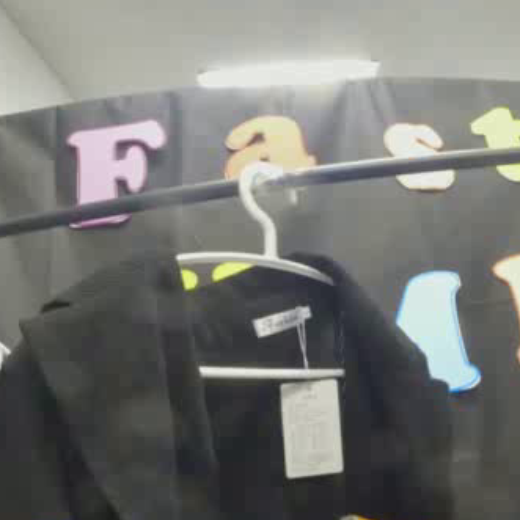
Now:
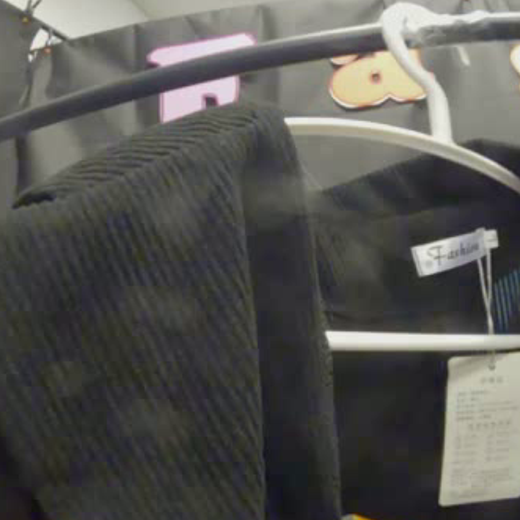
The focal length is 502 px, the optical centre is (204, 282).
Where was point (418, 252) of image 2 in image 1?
[257, 323]
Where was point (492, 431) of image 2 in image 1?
[314, 429]
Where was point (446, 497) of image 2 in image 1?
[291, 472]
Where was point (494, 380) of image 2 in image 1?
[311, 397]
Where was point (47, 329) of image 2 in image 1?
[75, 366]
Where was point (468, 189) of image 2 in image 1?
[290, 284]
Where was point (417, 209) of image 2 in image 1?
[256, 297]
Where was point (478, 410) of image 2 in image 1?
[303, 416]
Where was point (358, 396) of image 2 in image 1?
[224, 405]
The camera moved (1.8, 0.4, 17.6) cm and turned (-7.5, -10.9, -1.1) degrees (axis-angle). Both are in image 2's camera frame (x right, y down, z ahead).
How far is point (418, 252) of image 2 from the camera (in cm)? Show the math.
Same point in image 1: (257, 323)
Lens distortion: too large to triangulate
Depth by eye: about 23.0 cm
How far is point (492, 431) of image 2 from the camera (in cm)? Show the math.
Same point in image 1: (314, 429)
Lens distortion: too large to triangulate
Depth by eye: about 22.4 cm
